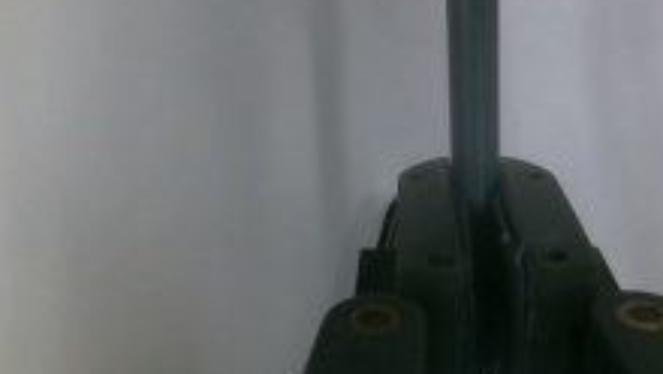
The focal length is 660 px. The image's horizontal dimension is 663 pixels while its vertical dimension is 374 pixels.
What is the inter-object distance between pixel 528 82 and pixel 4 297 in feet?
0.498

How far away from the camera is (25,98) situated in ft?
0.629

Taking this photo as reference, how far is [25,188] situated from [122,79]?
3.8 centimetres

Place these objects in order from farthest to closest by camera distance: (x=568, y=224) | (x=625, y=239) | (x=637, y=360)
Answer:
(x=625, y=239) → (x=568, y=224) → (x=637, y=360)

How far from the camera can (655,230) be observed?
17.3 cm

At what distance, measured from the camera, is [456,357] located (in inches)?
2.98

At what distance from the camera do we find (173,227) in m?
0.180

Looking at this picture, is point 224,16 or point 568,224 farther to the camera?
point 224,16

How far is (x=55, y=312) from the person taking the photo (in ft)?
0.579

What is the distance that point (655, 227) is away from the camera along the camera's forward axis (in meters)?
0.173

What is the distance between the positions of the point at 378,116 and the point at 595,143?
0.063 meters

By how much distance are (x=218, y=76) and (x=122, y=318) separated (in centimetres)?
7.0

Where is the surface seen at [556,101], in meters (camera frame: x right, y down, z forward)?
(0.066, -0.025, 0.184)

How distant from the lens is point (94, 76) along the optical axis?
0.192m

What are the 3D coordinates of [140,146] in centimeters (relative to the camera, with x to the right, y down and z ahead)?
(-5.1, -1.1, 18.7)

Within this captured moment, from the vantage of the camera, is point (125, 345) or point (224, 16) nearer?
point (125, 345)

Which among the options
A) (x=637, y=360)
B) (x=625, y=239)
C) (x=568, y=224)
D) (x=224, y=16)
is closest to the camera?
(x=637, y=360)

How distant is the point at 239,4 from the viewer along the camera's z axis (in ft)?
0.644

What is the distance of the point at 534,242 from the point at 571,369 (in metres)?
0.015

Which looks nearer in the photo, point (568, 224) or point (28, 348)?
point (568, 224)

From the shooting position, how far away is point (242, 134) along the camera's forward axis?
0.186m

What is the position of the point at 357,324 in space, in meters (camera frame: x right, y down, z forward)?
(0.003, 0.014, 0.069)
